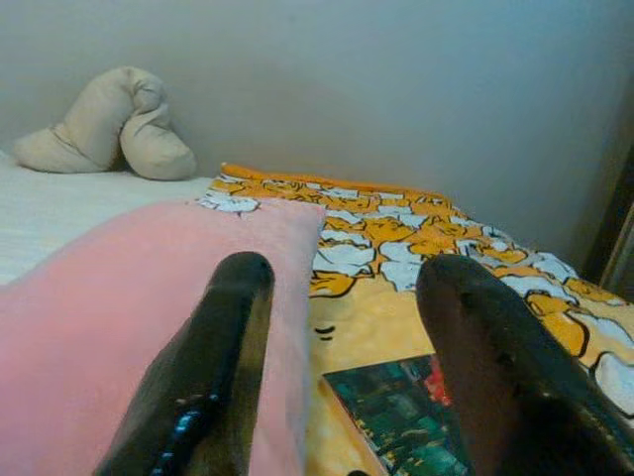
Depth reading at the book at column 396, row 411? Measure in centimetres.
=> 34.7 centimetres
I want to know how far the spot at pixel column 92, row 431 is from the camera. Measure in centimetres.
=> 17.4 centimetres
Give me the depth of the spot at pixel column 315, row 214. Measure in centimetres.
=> 47.7 centimetres
